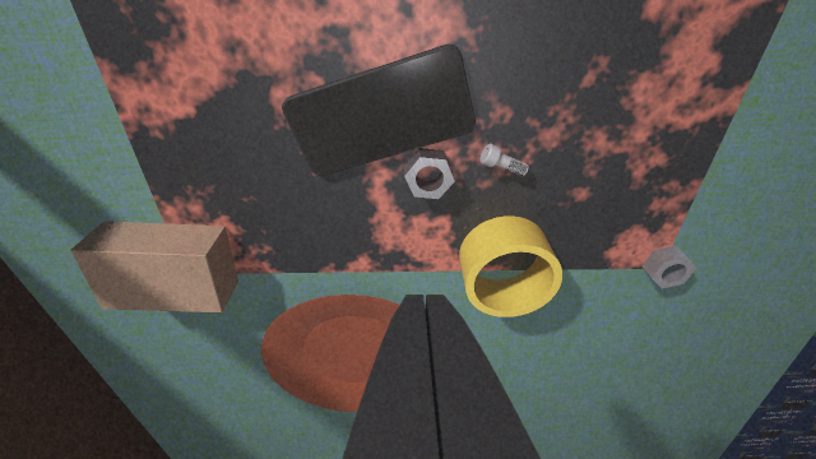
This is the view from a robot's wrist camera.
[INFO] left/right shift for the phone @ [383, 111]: 20 mm to the left
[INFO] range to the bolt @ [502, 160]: 336 mm
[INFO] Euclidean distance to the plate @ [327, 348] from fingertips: 385 mm
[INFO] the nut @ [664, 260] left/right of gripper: right
